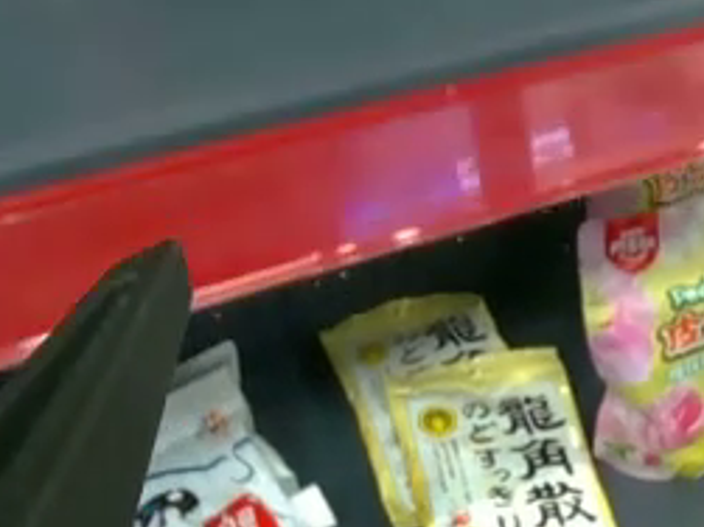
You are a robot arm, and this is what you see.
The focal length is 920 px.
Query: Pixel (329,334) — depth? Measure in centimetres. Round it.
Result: ~72 cm
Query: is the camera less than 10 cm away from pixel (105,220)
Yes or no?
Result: no
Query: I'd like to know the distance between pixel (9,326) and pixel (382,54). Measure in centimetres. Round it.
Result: ~12 cm
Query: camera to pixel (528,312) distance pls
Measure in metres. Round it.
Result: ~0.73 m
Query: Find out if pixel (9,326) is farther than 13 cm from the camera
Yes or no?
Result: yes
